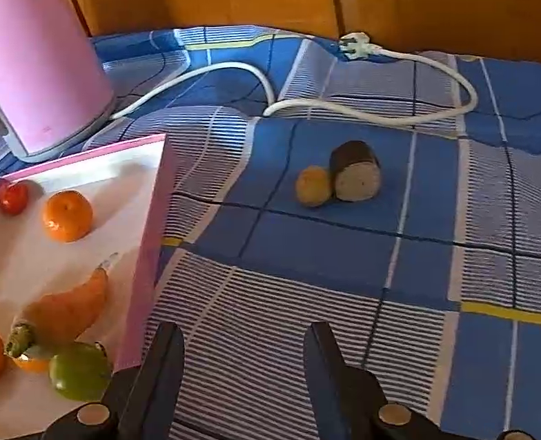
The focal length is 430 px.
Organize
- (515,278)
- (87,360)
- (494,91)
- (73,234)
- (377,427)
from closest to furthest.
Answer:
(377,427) → (87,360) → (515,278) → (73,234) → (494,91)

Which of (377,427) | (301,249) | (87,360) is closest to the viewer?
(377,427)

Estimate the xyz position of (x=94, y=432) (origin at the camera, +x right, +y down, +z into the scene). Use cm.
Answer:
(-3.2, 4.0, 6.7)

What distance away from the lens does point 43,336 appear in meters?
0.170

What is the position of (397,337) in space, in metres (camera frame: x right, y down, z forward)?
(0.067, 0.061, 0.211)

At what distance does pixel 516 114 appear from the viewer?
0.325 m

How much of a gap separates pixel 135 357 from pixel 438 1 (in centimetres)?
43.6

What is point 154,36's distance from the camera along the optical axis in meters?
0.501

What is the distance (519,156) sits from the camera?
28.2 cm

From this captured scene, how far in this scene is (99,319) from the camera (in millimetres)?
244

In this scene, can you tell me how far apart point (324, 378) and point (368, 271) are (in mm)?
159

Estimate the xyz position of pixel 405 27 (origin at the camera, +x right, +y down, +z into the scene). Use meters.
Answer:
(0.153, -0.213, 0.424)

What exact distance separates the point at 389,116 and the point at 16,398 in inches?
13.59

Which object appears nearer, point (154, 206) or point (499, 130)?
point (154, 206)

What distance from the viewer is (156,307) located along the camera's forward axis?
0.815 ft

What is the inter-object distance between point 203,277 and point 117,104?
0.299m

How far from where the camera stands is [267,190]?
0.313 meters

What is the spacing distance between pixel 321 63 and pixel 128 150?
0.223m

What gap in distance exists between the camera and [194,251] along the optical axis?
0.278 m

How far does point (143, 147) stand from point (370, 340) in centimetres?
23.6

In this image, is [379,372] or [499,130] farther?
[499,130]

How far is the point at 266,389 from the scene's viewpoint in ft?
0.659
